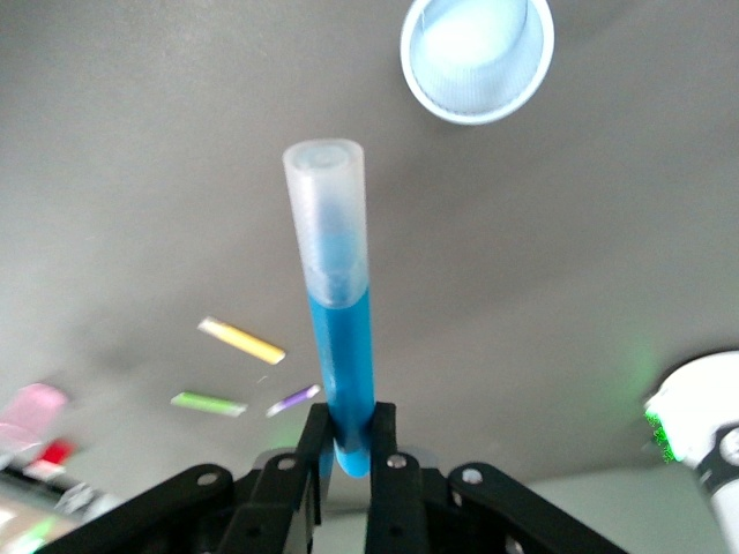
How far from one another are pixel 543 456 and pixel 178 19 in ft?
2.751

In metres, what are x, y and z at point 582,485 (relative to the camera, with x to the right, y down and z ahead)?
(0.393, 0.387, 0.829)

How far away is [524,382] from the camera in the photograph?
2.152ft

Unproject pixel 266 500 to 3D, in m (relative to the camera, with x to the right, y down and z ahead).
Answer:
(-0.024, 0.051, 0.102)

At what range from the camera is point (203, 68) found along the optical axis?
0.404 m

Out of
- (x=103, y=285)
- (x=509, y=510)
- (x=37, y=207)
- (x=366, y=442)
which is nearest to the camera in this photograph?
(x=509, y=510)

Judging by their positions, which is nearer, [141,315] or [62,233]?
[62,233]

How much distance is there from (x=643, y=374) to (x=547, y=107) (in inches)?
16.38

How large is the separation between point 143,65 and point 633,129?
1.451 feet

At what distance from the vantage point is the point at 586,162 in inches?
16.00

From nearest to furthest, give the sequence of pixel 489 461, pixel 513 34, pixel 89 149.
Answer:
pixel 513 34 < pixel 89 149 < pixel 489 461

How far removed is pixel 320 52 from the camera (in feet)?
1.237

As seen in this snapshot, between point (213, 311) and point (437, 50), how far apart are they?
482 millimetres

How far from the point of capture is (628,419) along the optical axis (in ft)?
2.234

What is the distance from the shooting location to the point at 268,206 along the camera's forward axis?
0.503 metres

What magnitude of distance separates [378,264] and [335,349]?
0.415 metres

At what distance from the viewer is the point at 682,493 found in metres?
0.719

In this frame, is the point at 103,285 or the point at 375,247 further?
the point at 103,285

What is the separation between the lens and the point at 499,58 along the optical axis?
342 millimetres

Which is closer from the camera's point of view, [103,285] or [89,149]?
[89,149]

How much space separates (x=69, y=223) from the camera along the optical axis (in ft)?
1.898

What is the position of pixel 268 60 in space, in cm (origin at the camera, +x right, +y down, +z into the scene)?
(-9.1, -19.1, 38.9)

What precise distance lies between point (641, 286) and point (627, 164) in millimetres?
163
